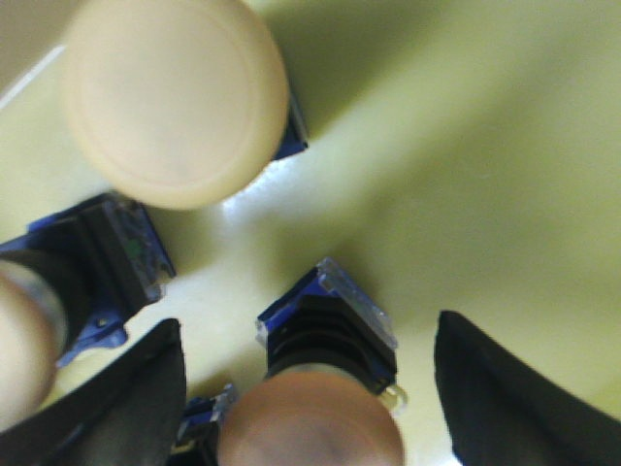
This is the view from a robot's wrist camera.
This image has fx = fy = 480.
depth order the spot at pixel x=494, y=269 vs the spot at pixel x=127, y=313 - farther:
spot at pixel x=494, y=269
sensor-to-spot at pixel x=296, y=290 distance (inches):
5.9
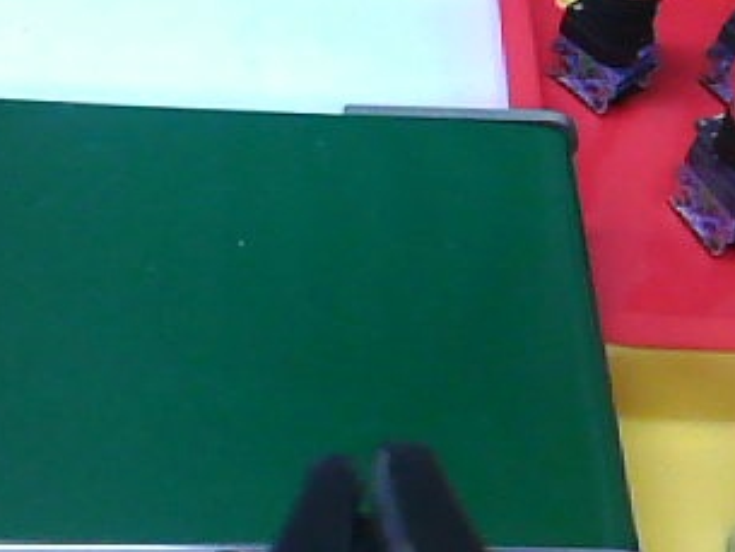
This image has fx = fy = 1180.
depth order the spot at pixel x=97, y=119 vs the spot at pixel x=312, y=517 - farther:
spot at pixel x=97, y=119
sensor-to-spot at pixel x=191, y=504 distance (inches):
12.2
